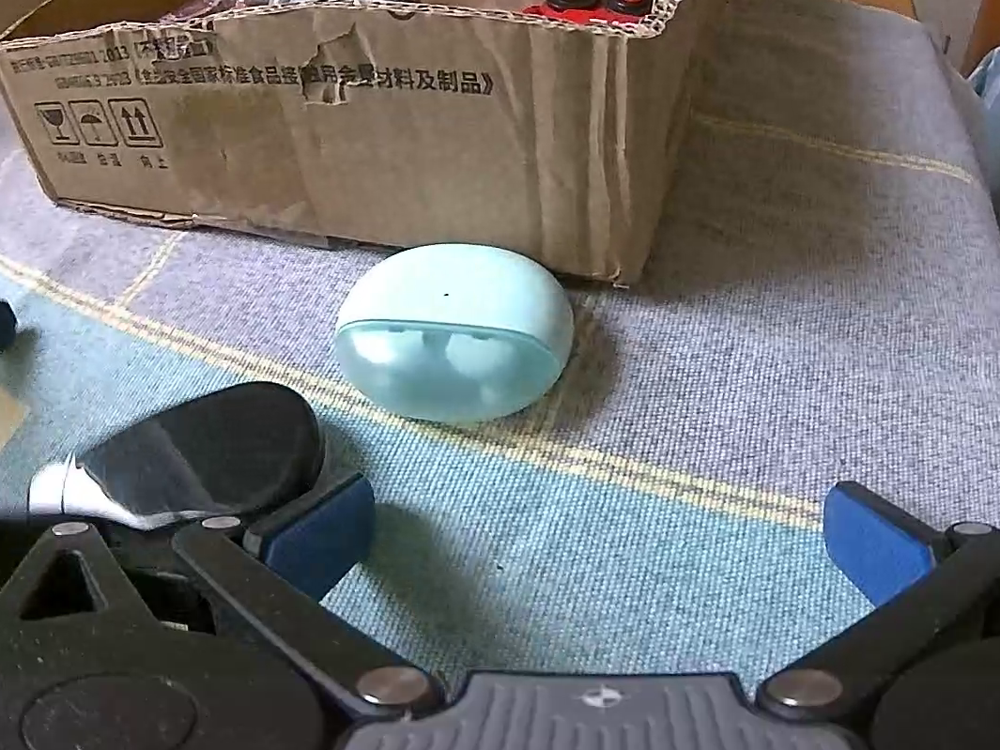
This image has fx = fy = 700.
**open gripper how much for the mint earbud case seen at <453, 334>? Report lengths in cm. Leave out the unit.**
5.8

